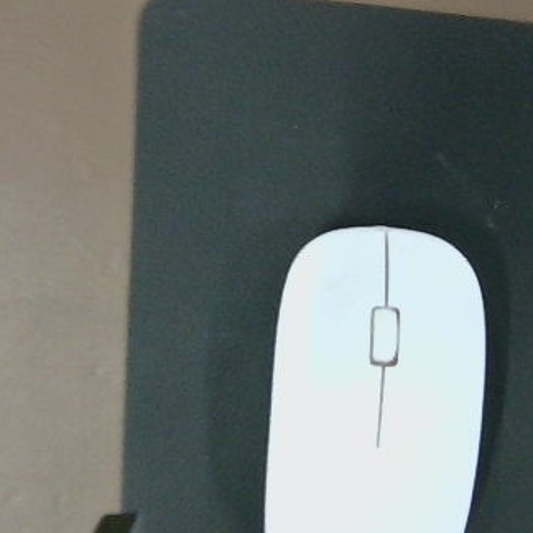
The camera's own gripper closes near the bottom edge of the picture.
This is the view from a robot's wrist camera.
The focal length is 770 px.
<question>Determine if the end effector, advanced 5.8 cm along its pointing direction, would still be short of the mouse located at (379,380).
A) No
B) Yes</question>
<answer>A</answer>
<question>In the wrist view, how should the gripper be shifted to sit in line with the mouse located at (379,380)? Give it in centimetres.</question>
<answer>0.5 cm right, then 1.8 cm up</answer>
